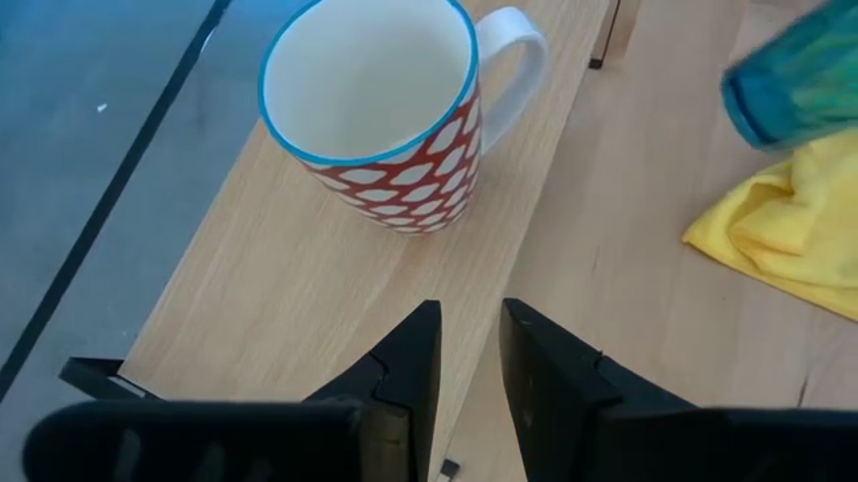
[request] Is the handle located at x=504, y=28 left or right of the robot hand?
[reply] Easy: right.
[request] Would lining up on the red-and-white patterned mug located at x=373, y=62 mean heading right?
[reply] Nope
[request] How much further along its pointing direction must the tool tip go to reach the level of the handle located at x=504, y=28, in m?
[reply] About 0.090 m, forward only.
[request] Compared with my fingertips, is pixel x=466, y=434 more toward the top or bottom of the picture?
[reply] Pixel x=466, y=434 is nearer the bottom of the picture than the fingertips.
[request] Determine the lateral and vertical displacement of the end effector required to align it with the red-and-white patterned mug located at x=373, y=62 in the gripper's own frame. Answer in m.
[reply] It's 0.035 m to the left and 0.066 m up.
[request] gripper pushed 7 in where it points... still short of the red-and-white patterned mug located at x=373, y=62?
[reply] Nope
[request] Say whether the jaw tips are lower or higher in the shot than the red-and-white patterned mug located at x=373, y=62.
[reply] In the shot, the jaw tips appear lower than the red-and-white patterned mug located at x=373, y=62.
